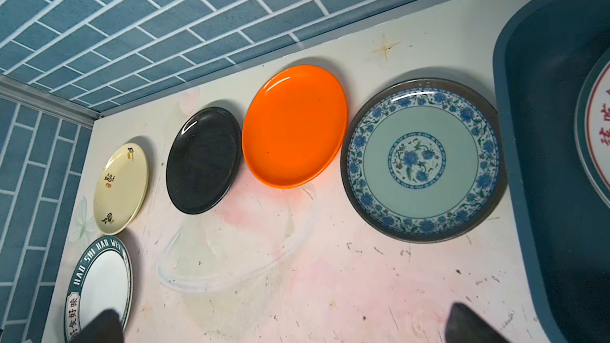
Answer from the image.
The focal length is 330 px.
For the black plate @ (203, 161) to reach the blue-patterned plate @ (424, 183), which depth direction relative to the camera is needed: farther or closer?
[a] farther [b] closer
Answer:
[b]
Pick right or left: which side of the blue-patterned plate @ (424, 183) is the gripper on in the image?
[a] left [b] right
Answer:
[a]
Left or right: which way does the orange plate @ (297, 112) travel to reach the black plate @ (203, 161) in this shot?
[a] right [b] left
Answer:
[b]
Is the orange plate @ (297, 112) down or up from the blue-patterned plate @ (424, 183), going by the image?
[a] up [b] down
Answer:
[a]
